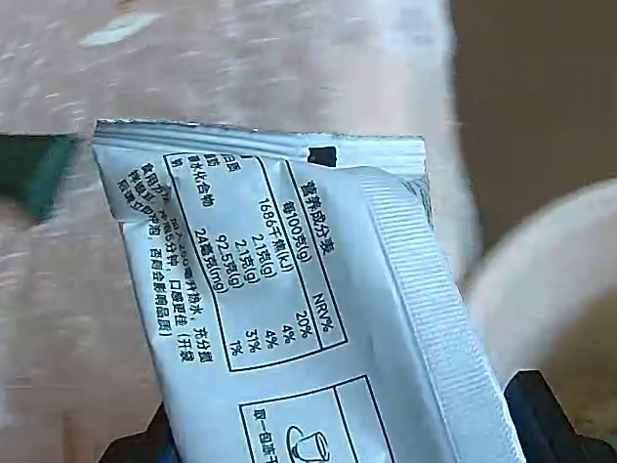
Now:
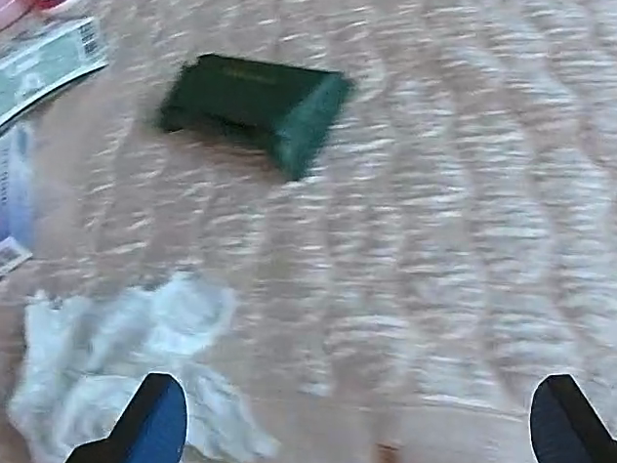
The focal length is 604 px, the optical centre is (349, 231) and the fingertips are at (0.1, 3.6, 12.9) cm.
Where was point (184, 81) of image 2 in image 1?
out of view
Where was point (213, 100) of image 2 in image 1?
out of view
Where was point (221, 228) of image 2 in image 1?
out of view
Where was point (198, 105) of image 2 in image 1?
out of view
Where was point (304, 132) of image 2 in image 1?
[45, 185]
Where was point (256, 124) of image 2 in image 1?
[13, 186]
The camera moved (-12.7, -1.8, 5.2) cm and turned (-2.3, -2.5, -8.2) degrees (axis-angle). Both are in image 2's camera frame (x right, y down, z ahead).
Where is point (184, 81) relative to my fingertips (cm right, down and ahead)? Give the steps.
Same point in image 1: out of view, so can't triangulate
Estimated depth ≈ 28.1 cm
Right of the camera ≈ -8.1 cm
Down from the camera ≈ -7.3 cm
From the fingertips = (right, down, depth) - fingertips = (-8.1, -7.3, 28.1) - (0.1, 3.6, 12.9) = (-8.2, -10.9, 15.2) cm
Between the fingers? no
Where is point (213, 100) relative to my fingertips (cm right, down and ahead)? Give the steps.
Same point in image 1: out of view, so can't triangulate
Estimated depth ≈ 26.5 cm
Right of the camera ≈ -6.2 cm
Down from the camera ≈ -6.0 cm
From the fingertips = (right, down, depth) - fingertips = (-6.2, -6.0, 26.5) - (0.1, 3.6, 12.9) = (-6.3, -9.6, 13.6) cm
Between the fingers? no
